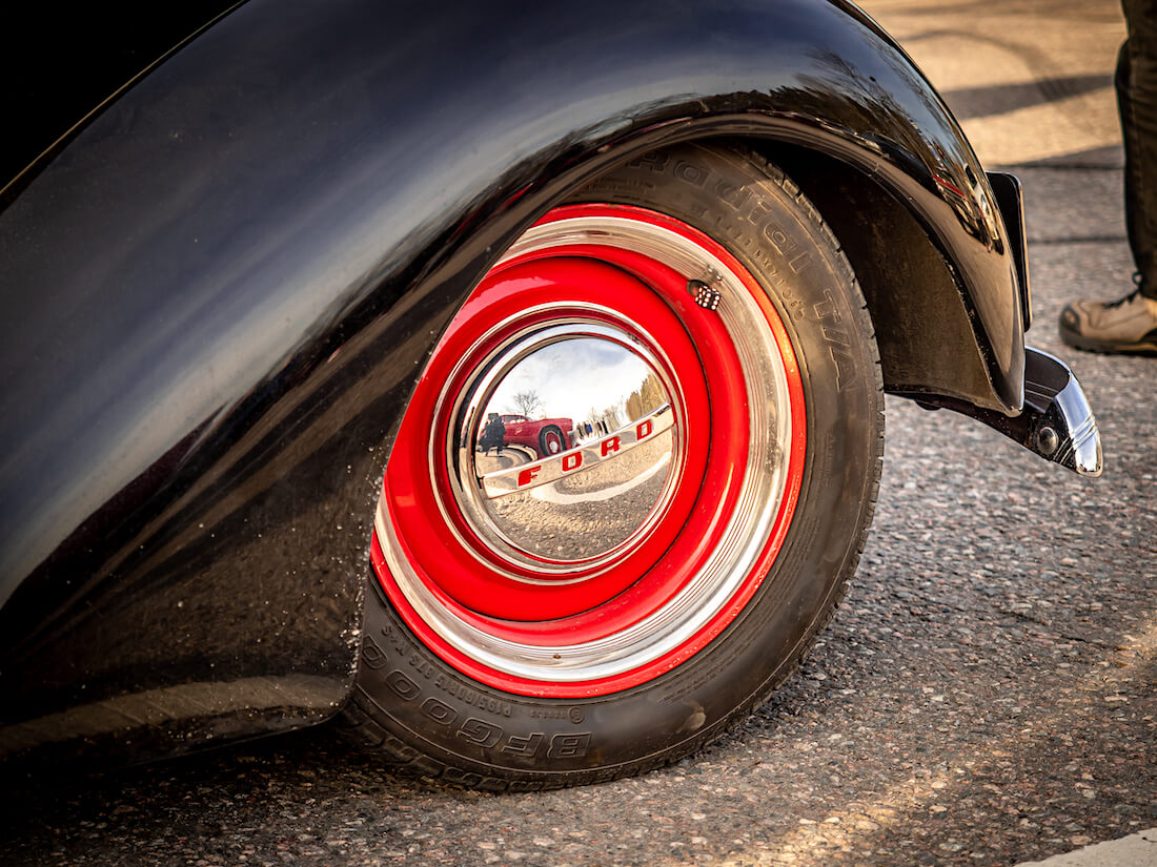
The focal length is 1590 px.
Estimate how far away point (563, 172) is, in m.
1.17
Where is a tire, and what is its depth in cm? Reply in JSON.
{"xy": [712, 515], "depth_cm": 139.3}
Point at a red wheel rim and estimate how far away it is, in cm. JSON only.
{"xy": [698, 490], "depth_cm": 140.7}
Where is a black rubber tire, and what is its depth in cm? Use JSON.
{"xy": [794, 584], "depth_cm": 134.6}
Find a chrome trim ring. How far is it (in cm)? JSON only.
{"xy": [737, 528], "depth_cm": 137.1}
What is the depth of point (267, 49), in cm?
114.0
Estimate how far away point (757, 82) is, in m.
1.22
